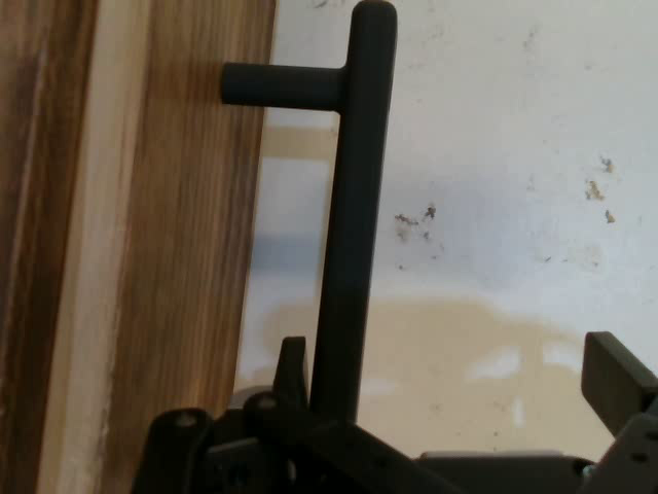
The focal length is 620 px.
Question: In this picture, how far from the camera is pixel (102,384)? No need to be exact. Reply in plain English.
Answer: Pixel (102,384) lies at roughly 0.16 meters from the camera.

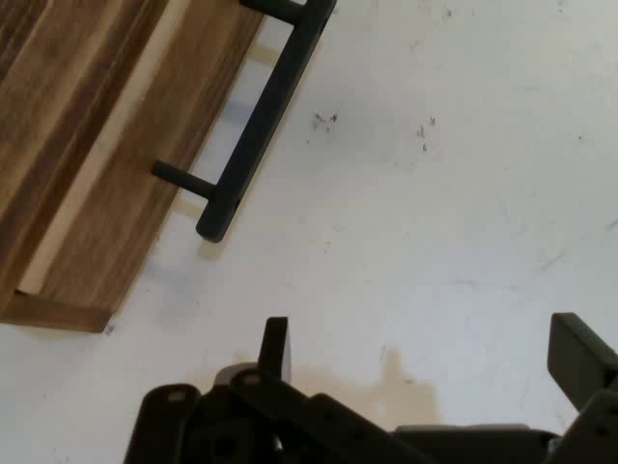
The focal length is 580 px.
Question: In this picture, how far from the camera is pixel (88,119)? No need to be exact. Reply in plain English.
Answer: Pixel (88,119) lies at roughly 0.29 meters from the camera.

